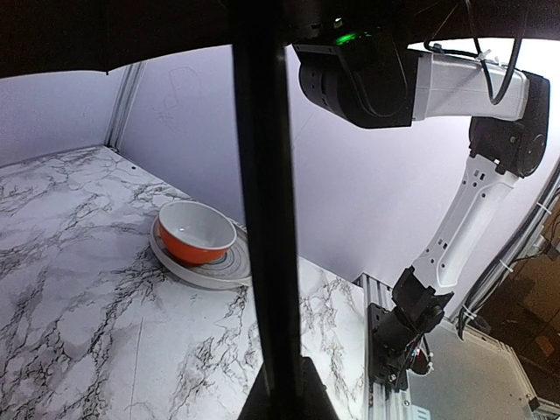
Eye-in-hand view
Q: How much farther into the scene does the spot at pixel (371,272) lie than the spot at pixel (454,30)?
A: ~19.5 inches
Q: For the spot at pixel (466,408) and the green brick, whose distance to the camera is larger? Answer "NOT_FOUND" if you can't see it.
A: NOT_FOUND
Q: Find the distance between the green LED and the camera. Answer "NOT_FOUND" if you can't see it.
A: ~6.0 inches
